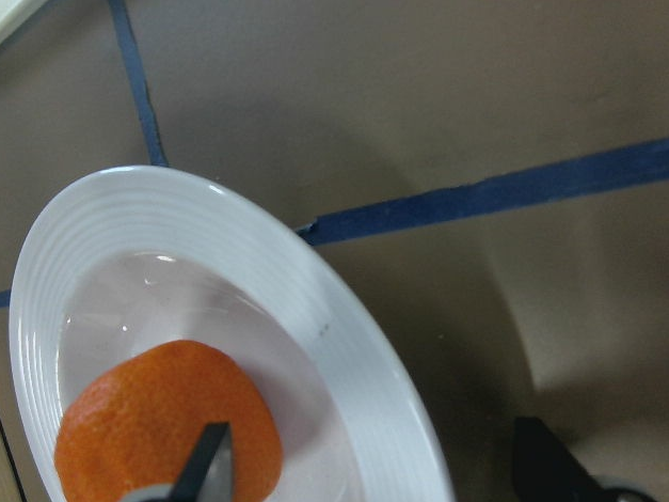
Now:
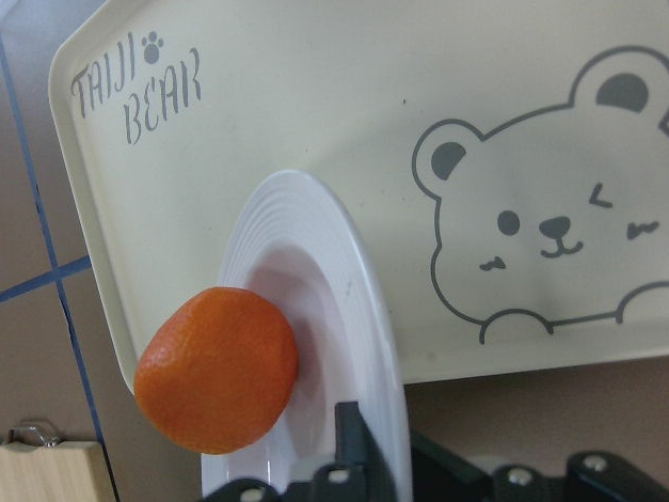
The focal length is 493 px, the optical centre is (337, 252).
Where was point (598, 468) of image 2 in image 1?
on the gripper
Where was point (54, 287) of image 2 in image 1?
out of view
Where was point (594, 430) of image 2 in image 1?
out of view
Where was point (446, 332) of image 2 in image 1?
out of view
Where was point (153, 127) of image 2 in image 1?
out of view
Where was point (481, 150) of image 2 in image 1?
out of view
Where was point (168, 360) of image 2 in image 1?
moved
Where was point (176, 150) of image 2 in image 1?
out of view
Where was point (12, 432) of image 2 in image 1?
out of view
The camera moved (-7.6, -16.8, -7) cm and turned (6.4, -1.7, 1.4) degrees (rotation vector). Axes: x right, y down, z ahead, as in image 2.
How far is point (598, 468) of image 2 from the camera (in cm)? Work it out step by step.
In image 1: it moves with the camera, so can't triangulate
Estimated depth ≈ 10.6 cm
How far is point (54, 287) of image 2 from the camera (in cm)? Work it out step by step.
In image 1: out of view, so can't triangulate
Estimated depth ≈ 42.2 cm
